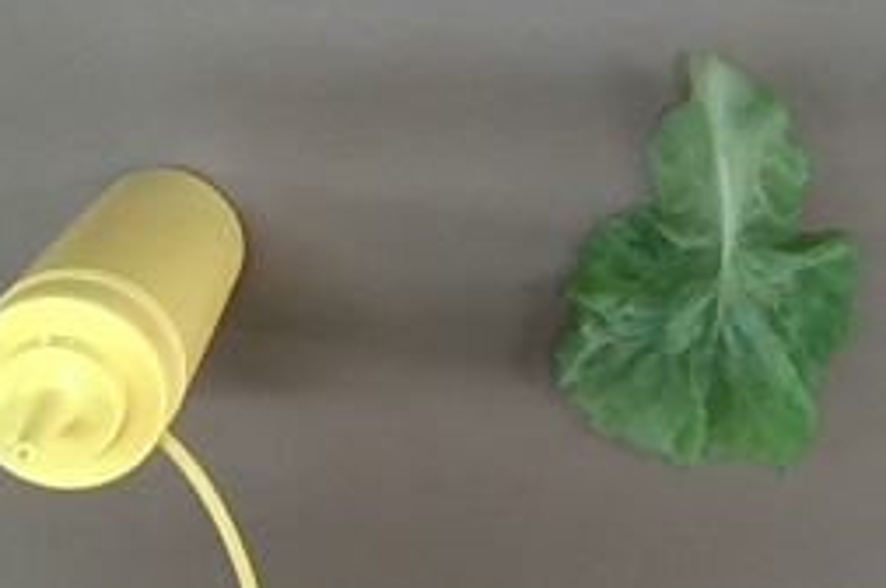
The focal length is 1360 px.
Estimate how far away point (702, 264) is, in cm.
53.6
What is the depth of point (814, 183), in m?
0.541
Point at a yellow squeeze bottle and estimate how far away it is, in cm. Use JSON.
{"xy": [82, 362], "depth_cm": 38.6}
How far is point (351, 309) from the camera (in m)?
0.560
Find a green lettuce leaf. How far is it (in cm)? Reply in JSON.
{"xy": [698, 344], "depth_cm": 54.3}
